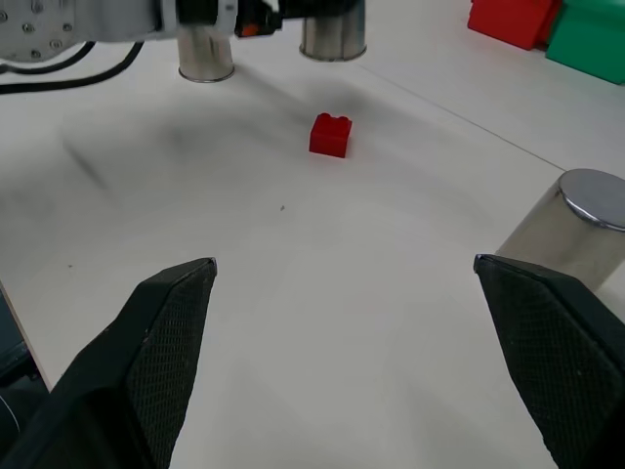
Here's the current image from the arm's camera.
To grasp the red block, what opening width is needed?
~3.0 cm
